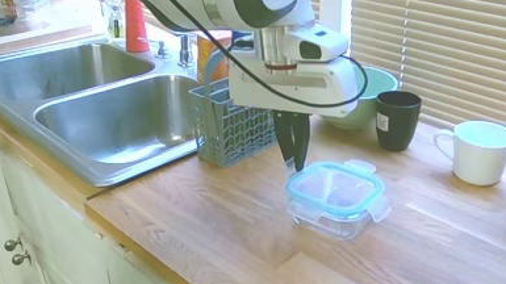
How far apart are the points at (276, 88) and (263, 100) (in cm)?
3.3
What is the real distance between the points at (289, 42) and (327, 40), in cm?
5.0
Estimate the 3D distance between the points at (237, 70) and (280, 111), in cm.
8.8
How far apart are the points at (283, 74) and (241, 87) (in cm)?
8.1
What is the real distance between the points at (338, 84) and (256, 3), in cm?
15.7
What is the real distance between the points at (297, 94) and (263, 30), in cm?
9.8
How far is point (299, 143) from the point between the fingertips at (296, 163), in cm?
4.4
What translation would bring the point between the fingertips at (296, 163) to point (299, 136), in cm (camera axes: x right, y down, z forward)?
0.4, -4.0, -3.8
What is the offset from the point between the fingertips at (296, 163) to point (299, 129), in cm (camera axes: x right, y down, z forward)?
0.3, -4.9, -4.3
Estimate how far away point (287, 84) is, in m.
0.714
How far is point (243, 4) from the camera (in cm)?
56.4
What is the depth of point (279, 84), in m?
0.722
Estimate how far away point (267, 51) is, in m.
0.678
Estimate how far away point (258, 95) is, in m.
0.750
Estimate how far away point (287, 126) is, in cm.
75.3
